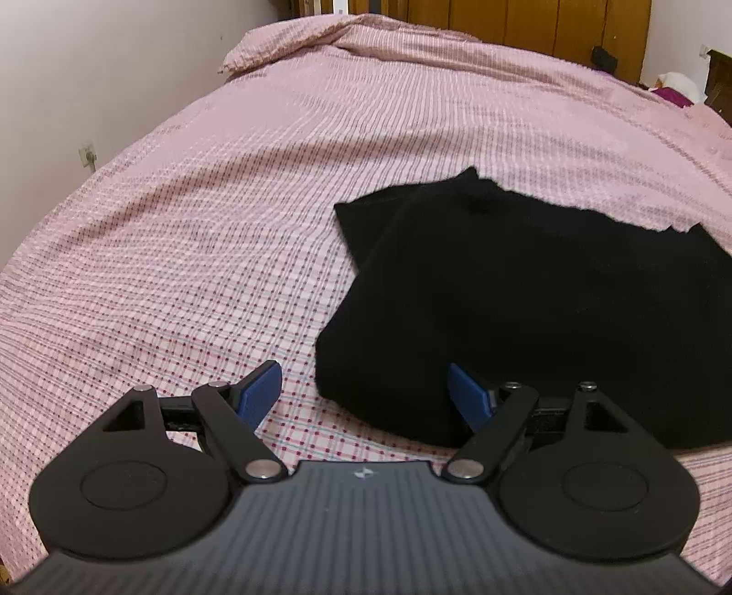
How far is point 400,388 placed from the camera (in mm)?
150

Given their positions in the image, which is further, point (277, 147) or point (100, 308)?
point (277, 147)

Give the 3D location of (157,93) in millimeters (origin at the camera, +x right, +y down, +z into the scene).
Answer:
(-1166, -1130, 1460)

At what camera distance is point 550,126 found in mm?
448

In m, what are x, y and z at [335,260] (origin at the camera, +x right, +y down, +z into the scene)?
(-0.020, -0.023, 0.247)

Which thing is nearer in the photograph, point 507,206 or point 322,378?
point 322,378

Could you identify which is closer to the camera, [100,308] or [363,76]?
[100,308]

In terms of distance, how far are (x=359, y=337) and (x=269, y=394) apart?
0.054 meters

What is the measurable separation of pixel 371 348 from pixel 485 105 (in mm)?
517

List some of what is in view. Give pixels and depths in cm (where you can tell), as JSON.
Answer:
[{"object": "white wall", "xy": [92, 68]}, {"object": "black garment", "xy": [525, 298], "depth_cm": 18.0}, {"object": "pink checked bed", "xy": [206, 228], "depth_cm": 28.3}, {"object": "pillow", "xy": [293, 46], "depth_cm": 79.2}]

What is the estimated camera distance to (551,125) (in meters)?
0.448

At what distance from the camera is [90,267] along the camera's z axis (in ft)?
0.844

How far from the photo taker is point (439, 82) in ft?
1.976

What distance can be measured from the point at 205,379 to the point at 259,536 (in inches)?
6.47

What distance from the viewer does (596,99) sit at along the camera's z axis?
0.635 metres

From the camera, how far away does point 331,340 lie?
6.60 inches

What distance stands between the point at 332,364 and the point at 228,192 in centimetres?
24.3

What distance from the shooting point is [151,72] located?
53.22 inches
